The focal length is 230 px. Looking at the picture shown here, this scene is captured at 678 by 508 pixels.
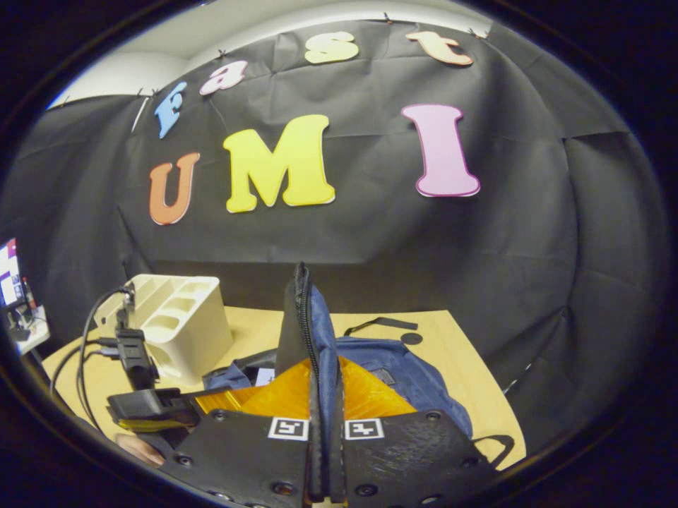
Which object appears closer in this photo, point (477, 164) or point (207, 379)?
point (207, 379)

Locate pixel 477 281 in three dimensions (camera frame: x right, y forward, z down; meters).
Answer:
(0.376, 0.545, 0.075)

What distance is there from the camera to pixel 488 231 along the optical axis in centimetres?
50.2

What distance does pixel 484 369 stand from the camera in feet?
1.127

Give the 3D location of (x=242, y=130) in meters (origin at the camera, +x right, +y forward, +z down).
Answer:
(-0.301, 0.612, -0.468)

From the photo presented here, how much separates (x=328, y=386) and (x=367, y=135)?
24.39 inches

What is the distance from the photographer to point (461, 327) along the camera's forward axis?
1.915 feet

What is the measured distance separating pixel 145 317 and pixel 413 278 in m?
0.691

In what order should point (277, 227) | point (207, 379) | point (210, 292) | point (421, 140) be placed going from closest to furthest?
point (207, 379), point (210, 292), point (421, 140), point (277, 227)

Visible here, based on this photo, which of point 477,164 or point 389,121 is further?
point 389,121

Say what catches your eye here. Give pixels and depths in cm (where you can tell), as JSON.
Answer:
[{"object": "screen", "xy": [6, 271]}, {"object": "table", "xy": [455, 367], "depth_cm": 37.1}]

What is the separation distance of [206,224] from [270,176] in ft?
0.935

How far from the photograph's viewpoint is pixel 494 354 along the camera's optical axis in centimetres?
54.3

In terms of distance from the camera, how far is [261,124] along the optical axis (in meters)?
0.597

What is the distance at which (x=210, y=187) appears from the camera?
65.7cm

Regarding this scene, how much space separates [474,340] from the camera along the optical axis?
569mm

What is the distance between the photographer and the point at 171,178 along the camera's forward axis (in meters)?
0.698

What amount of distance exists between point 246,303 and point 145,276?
350 mm
